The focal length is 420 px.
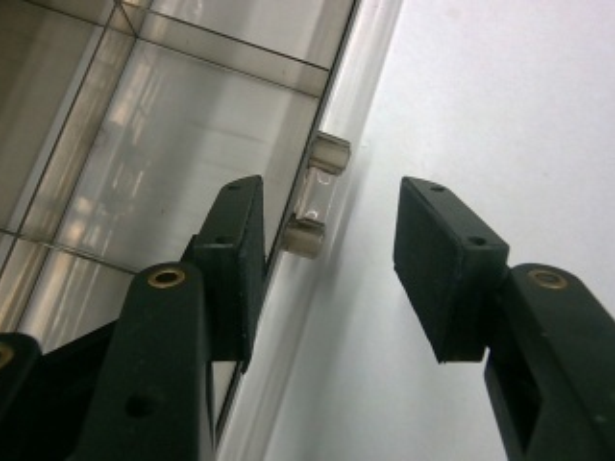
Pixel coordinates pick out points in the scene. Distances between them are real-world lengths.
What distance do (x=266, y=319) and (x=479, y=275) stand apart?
0.072 metres

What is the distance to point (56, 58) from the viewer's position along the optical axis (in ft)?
0.445

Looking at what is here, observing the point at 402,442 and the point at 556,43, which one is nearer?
the point at 402,442

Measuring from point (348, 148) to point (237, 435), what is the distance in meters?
0.088

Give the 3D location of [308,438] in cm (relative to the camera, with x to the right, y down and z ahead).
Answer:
(0.0, 6.1, 12.2)

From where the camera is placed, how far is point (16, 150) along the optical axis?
130 mm

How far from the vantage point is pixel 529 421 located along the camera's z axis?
0.205ft

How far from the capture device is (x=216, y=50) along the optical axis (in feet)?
0.459

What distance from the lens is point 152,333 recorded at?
0.062m

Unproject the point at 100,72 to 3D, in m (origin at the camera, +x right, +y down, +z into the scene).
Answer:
(-0.068, -0.053, 0.137)

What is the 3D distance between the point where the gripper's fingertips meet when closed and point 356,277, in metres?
0.024

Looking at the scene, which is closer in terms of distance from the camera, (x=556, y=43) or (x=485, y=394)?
(x=485, y=394)

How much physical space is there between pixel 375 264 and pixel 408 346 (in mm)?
27

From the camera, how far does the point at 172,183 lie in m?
0.132

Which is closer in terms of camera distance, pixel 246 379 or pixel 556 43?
pixel 246 379

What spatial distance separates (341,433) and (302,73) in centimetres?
11.5

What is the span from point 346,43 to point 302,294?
0.284 ft

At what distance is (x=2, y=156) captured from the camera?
0.130 meters

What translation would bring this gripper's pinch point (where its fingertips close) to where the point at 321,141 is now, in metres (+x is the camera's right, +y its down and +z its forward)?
(-0.005, -0.026, 0.000)

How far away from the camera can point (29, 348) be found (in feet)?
0.200

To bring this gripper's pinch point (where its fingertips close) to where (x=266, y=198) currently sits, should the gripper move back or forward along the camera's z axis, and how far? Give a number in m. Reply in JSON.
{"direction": "forward", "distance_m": 0.022}

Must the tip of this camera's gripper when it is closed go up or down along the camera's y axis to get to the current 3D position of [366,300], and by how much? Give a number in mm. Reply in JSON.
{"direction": "down", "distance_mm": 20}

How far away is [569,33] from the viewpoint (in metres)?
0.148

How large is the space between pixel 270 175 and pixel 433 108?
60 mm

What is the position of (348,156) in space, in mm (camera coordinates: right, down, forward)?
(11, -20, 113)
